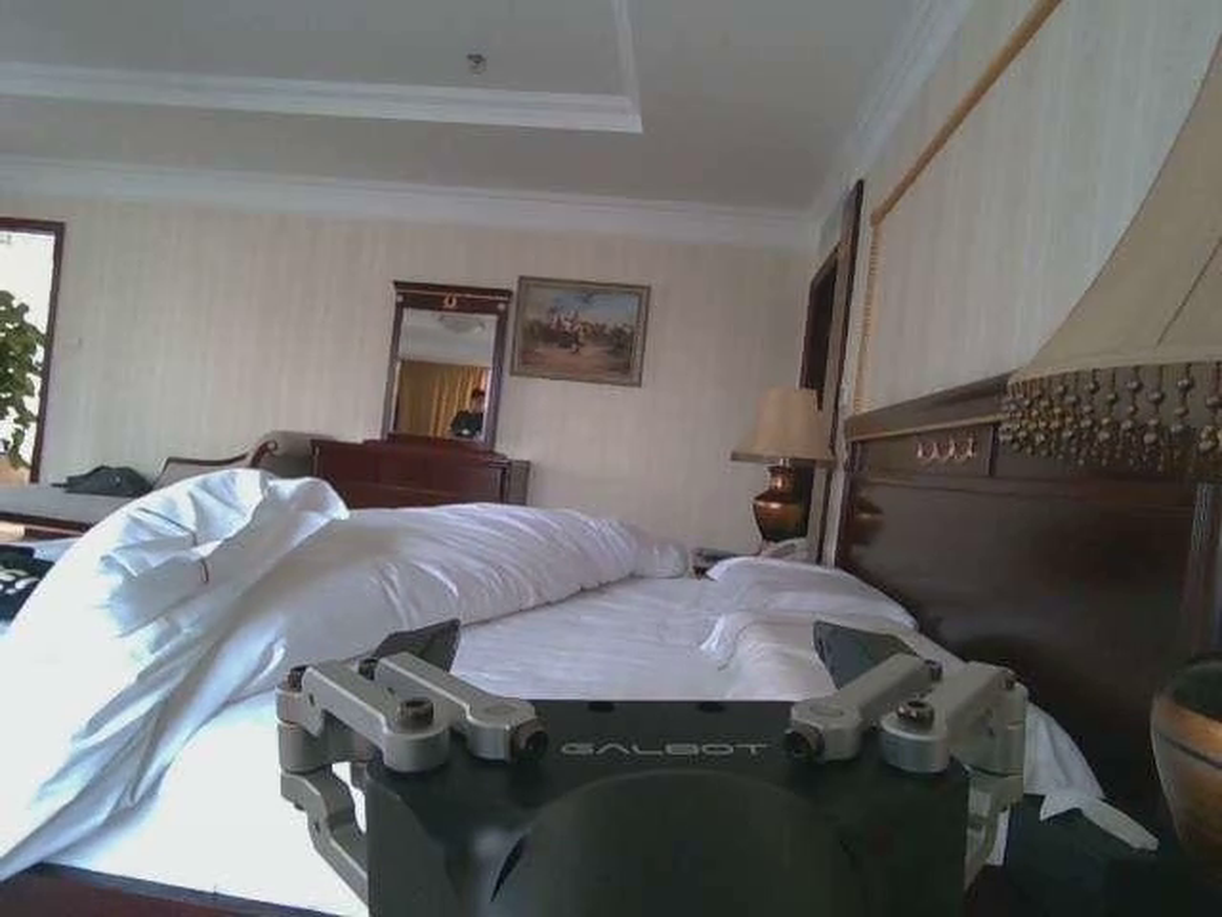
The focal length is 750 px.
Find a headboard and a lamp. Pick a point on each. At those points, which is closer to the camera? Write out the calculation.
Headboard: pixel (1072, 577), depth ≈ 109.6 cm
Lamp: pixel (791, 438), depth ≈ 291.2 cm
Depths: 109.6 < 291.2
Closer to the camera: headboard
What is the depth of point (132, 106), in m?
3.752
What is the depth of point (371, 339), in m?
4.564
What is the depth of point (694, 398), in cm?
433.4
